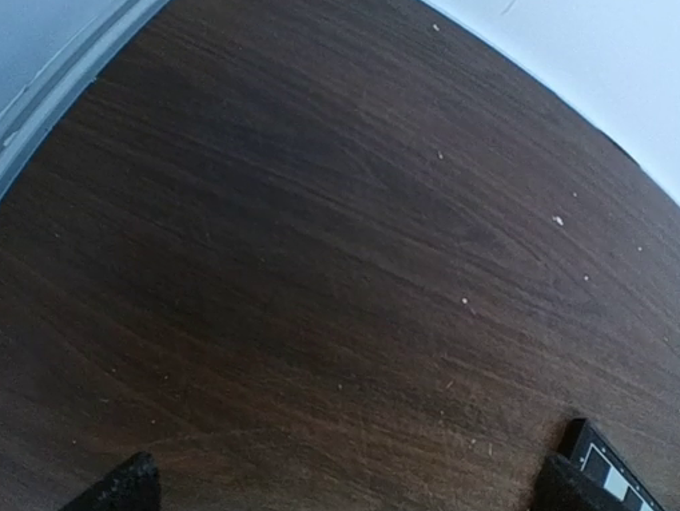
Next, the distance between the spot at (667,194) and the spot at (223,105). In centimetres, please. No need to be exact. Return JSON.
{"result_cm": 56}
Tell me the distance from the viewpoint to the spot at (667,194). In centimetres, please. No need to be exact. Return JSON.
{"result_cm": 49}
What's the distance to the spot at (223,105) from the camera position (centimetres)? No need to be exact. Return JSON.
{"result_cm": 27}
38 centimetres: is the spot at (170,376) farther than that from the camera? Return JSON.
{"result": false}
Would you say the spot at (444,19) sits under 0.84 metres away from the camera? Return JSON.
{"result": true}
